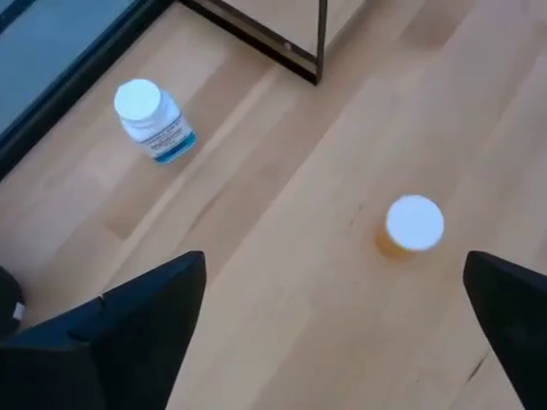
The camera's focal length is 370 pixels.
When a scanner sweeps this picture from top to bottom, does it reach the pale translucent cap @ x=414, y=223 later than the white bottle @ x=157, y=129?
yes
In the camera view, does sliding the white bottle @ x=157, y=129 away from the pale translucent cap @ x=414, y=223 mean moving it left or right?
left
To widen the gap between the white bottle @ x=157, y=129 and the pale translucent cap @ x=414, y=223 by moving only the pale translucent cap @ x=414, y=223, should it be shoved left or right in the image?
right
